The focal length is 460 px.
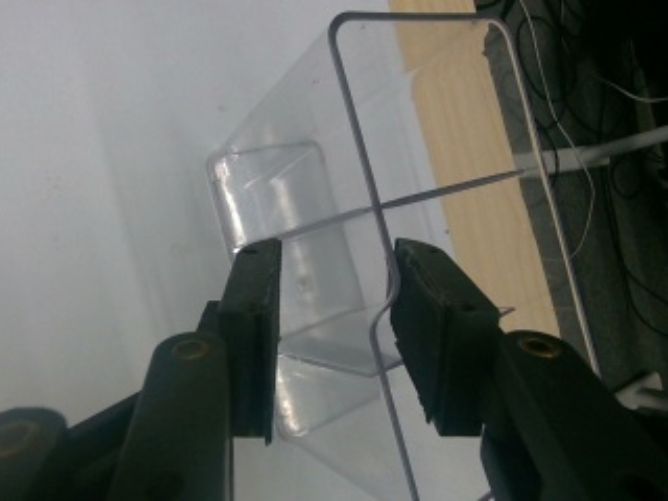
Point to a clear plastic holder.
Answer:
(345, 209)

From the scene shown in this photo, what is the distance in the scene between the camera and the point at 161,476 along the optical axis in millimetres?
47

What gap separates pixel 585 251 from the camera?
1.439 m

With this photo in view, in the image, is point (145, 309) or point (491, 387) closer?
point (491, 387)

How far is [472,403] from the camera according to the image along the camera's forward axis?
78mm

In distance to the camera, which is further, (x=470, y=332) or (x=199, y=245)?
(x=199, y=245)

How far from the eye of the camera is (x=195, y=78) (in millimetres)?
185

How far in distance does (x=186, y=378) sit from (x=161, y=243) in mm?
120

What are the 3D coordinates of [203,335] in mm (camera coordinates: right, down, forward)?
(-21, 14, 72)

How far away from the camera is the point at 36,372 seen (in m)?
0.144

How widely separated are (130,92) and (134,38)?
0.023 m

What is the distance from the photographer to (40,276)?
0.148 metres

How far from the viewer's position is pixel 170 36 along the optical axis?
181mm

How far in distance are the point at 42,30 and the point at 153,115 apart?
4.8cm

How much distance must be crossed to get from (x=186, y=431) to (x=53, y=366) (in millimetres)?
124

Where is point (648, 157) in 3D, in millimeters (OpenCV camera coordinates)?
(1093, -325, 1675)

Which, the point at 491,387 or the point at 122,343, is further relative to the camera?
the point at 122,343

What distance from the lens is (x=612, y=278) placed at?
4.917 ft
